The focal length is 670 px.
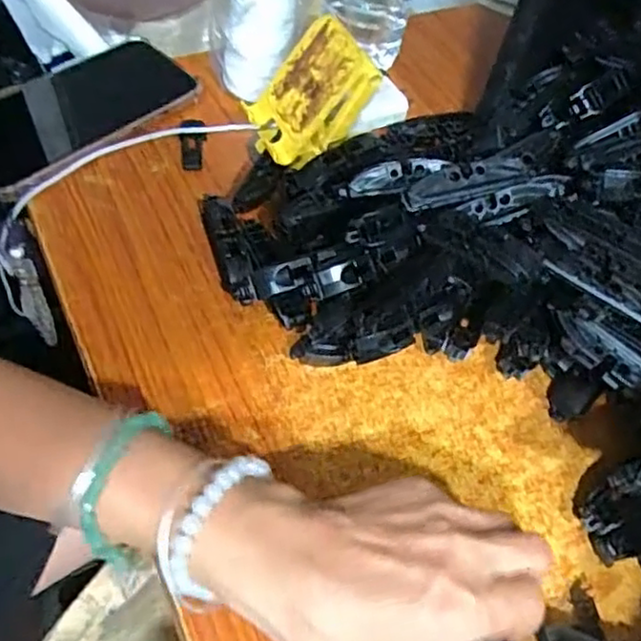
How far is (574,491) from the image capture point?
372 mm

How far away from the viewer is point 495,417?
1.277ft

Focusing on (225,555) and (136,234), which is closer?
(225,555)

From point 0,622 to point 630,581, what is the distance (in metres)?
0.416

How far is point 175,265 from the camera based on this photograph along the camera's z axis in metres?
0.420

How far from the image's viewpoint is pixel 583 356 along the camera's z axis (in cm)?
37.1

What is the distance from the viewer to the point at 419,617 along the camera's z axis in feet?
0.835

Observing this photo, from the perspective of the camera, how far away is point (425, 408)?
0.387 m

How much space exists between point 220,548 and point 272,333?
0.502ft

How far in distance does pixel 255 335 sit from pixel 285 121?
0.151m

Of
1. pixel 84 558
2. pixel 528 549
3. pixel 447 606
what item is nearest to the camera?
pixel 447 606

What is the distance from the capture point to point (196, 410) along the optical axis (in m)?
0.369

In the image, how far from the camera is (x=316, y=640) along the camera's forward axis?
26.0 centimetres

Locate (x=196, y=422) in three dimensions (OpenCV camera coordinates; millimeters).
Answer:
(-66, 53, 366)

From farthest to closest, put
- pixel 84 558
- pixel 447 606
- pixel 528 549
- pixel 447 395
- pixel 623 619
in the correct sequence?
1. pixel 84 558
2. pixel 447 395
3. pixel 623 619
4. pixel 528 549
5. pixel 447 606

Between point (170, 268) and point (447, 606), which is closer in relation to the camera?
point (447, 606)

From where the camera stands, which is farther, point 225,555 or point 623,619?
point 623,619

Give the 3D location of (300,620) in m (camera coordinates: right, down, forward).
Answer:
(-0.007, 0.110, 0.261)

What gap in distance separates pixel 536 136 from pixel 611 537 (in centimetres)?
23.0

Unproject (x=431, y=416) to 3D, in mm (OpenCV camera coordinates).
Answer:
(63, 54, 385)

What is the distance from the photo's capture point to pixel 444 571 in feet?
0.852

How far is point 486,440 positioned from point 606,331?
3.51 inches

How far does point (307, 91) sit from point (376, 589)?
0.999 ft
